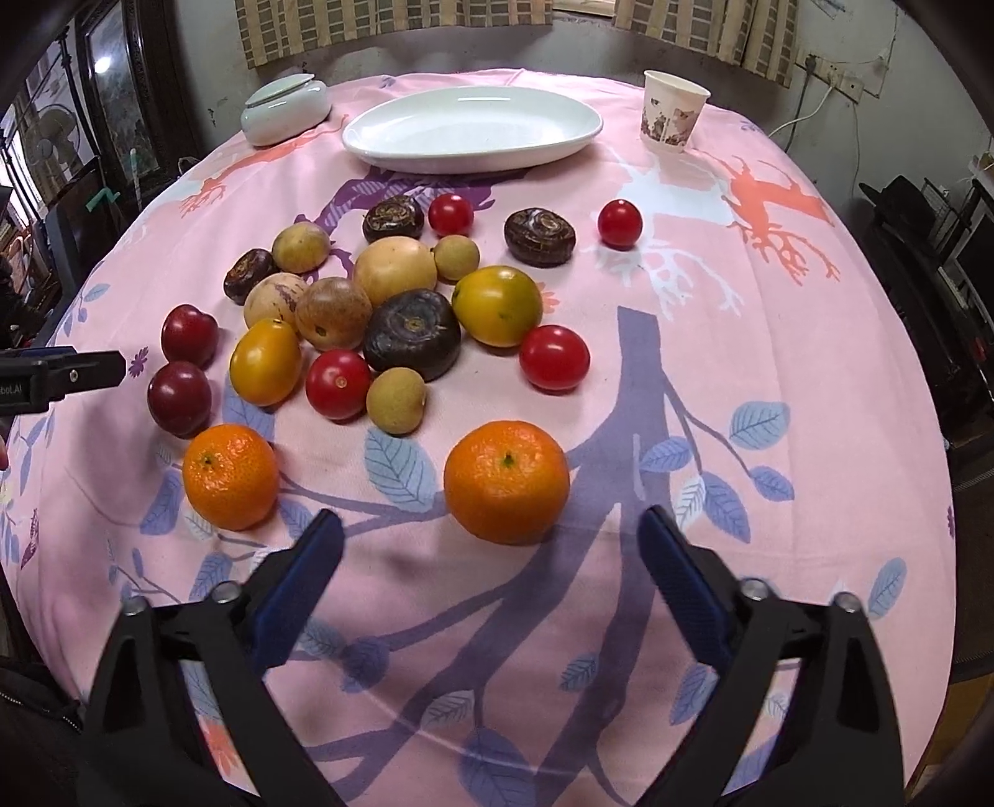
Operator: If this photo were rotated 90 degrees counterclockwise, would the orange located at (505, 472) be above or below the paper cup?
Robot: Below.
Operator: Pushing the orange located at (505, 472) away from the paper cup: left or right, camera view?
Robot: Left.
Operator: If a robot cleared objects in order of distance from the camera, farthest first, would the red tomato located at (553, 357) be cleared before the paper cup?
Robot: No.
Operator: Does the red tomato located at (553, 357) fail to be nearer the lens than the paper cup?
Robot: No.
